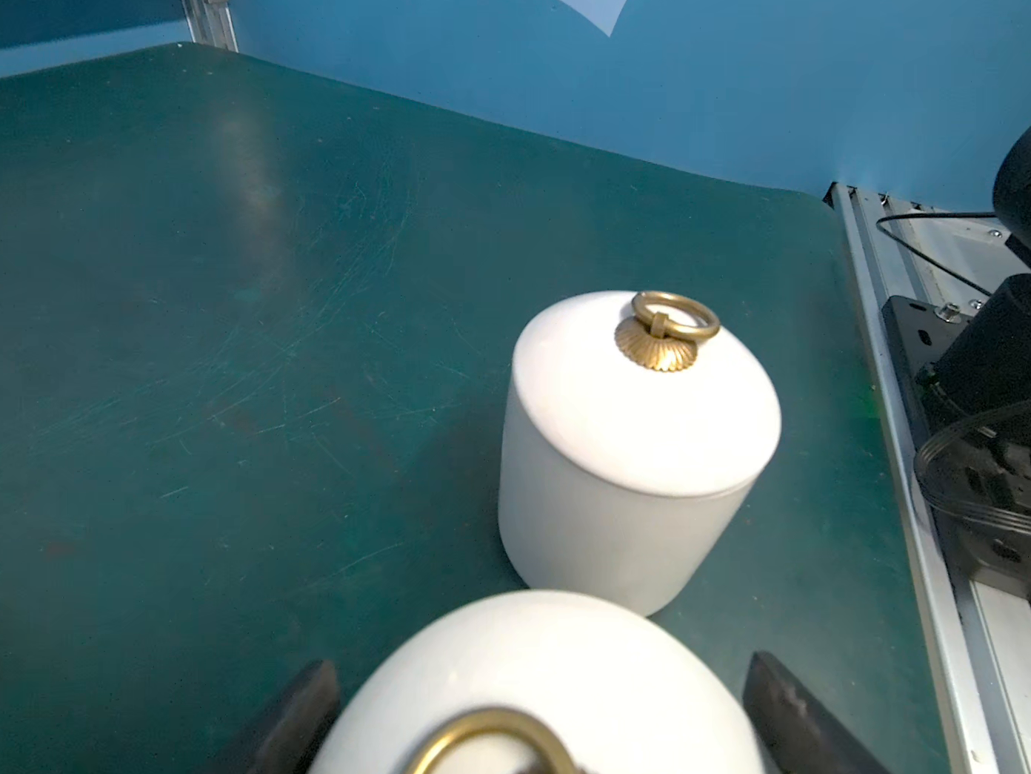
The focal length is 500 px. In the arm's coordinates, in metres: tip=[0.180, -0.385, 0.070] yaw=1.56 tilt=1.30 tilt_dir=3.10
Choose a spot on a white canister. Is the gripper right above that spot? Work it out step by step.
White canister: pixel (644, 406)
Where the gripper would land: (512, 759)
Error right in the picture ~ 0.024 m
Error up in the picture ~ 0.050 m
Picture right, in the arm's axes = (cos(yaw), sin(yaw)) = (cos(1.56), sin(1.56)) = (0.011, 1.000)
Picture up, in the arm's axes = (-sin(yaw), cos(yaw)) = (-1.000, 0.011)
Move = error right * picture right + error up * picture up = 0.024 * (0.011, 1.000) + 0.050 * (-1.000, 0.011) = (-0.050, 0.025) m
Goal = tip + move = (0.180, -0.385) + (-0.050, 0.025) = (0.130, -0.360) m
Length of the move = sqrt((-0.050)**2 + 0.025**2) = 0.056 m
Lined up (within 0.02 m)? 0.056 >= 0.02, so no
